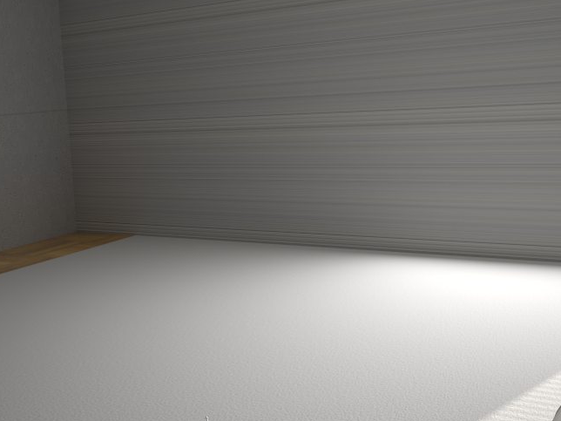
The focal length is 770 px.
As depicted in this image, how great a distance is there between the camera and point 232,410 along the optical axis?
297cm

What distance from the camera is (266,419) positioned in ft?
9.38

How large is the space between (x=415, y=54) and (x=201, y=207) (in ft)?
7.16

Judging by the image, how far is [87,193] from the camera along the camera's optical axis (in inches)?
270

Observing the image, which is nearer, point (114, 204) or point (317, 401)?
point (317, 401)

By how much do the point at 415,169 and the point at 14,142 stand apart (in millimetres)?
3371

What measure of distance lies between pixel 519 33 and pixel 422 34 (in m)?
0.63

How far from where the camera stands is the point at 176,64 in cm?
607

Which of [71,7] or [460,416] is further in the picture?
[71,7]

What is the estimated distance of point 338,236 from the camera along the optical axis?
5.50 meters

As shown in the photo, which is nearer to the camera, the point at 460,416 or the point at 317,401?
the point at 460,416

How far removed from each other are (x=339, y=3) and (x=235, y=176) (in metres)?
1.57

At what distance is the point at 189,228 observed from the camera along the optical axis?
20.6 ft

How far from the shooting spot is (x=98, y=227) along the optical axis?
6.86 m

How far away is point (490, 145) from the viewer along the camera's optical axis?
477cm

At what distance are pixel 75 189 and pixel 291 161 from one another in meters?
2.32

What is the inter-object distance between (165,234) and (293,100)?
1.69 m

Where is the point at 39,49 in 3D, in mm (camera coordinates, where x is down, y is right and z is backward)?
(-1378, -2063, -6558)

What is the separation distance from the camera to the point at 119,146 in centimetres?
656

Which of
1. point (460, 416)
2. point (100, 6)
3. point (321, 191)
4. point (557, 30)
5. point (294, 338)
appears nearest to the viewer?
point (460, 416)

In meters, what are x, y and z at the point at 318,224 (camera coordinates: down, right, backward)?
(0.10, 0.27, -5.58)

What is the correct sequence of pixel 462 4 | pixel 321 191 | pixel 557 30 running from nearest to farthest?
pixel 557 30, pixel 462 4, pixel 321 191

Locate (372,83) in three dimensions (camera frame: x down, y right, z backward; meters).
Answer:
(-0.86, 0.62, -5.14)
